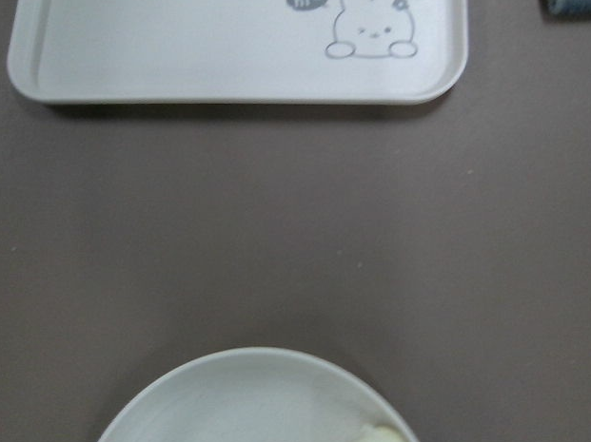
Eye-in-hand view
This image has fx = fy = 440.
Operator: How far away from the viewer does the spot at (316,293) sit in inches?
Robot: 10.4 inches
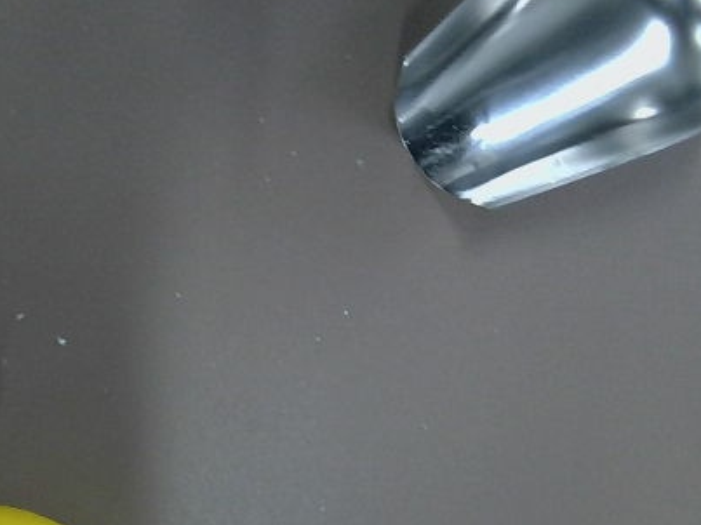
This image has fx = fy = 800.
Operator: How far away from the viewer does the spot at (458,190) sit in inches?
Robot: 12.9 inches
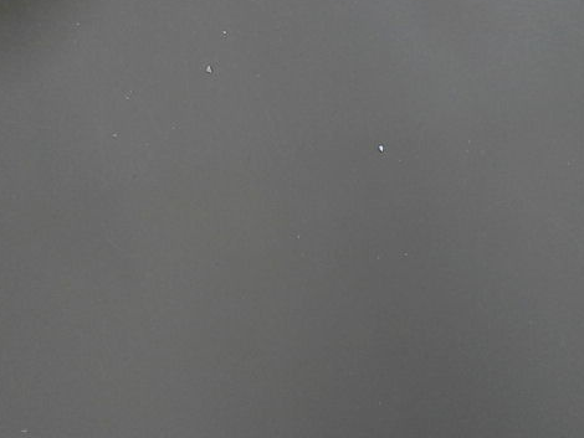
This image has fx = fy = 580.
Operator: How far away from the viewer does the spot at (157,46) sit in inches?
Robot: 13.8 inches
